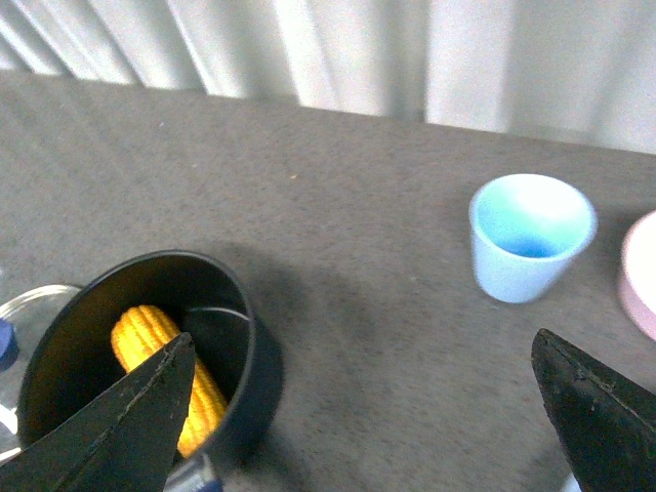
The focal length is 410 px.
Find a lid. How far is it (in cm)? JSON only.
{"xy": [28, 315], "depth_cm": 42.6}
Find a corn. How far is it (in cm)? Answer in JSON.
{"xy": [145, 328], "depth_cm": 33.0}
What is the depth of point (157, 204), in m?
0.50
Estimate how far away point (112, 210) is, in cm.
50.7
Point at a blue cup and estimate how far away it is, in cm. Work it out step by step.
Pixel: (531, 220)
Edges: (476, 279), (565, 182)
Span in the image = √((565 - 476)² + (279 - 182)²) = 132 px
Actual span ≈ 9.9 cm
Depth = focal length × actual span / span in the image = 410 × 9.9 / 132 = 30.8 cm
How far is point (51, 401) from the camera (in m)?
0.29
